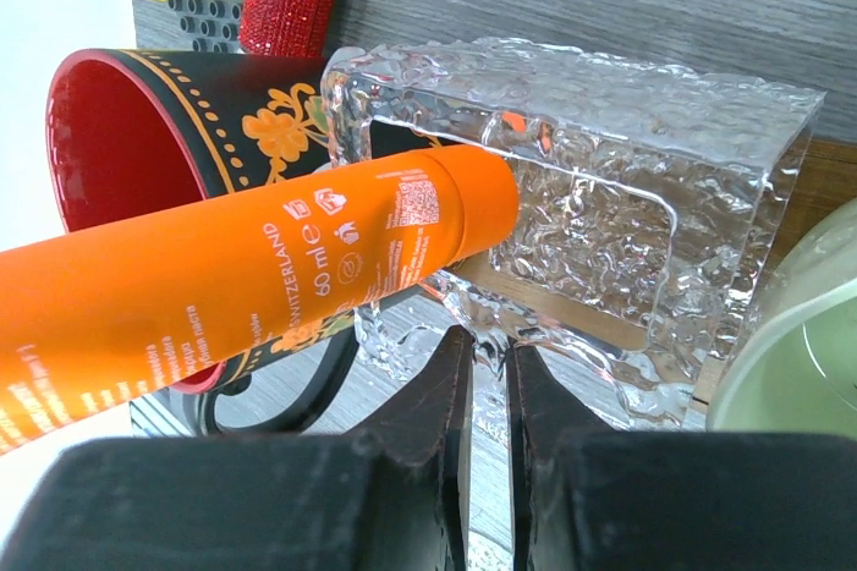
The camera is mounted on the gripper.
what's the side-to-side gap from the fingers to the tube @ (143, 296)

Left 4.7 centimetres

